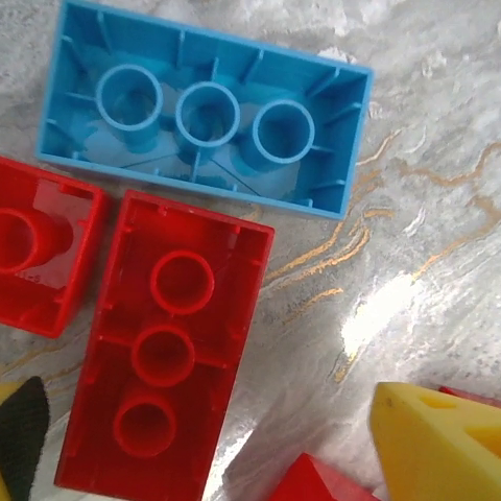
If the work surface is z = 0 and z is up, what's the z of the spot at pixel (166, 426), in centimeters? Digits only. 1.9
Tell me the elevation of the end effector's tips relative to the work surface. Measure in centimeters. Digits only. 1.7
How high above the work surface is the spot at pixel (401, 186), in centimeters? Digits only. 0.0
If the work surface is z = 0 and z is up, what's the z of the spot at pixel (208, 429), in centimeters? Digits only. 2.0
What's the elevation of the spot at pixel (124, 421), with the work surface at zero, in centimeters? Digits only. 1.9
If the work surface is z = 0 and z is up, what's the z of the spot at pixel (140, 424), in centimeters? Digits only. 1.6
